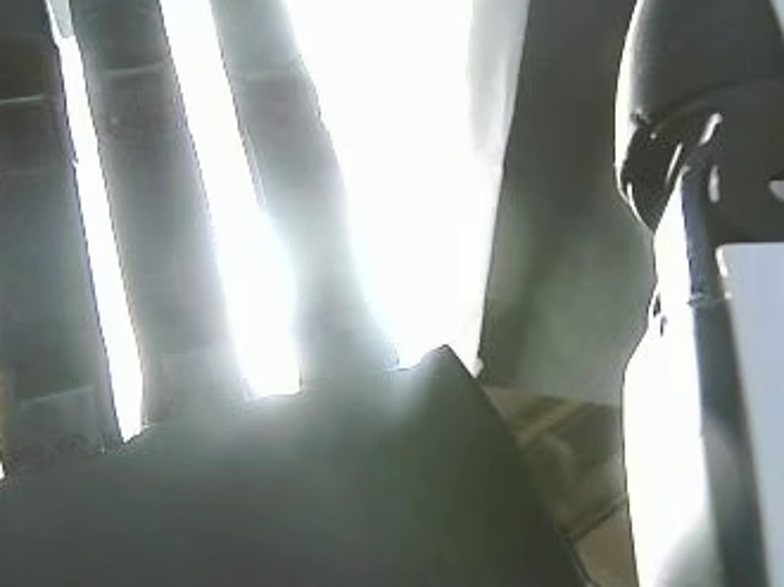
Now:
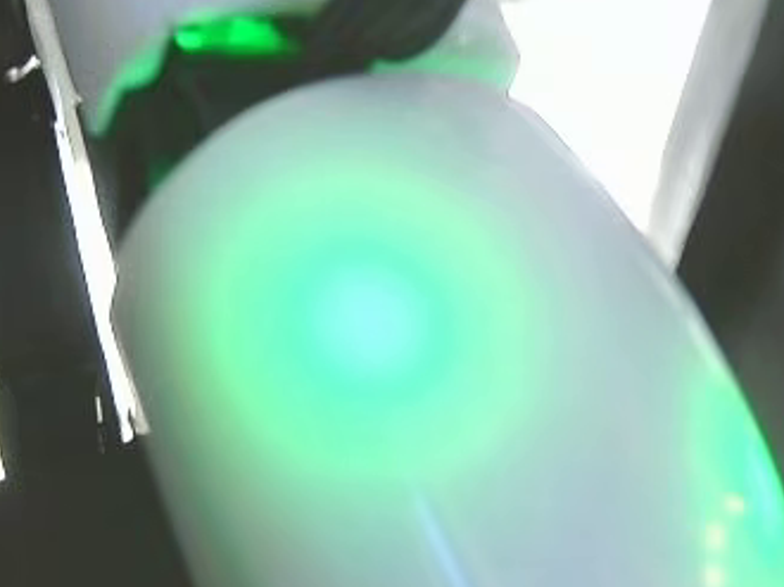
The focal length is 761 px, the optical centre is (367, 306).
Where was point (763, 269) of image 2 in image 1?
[571, 174]
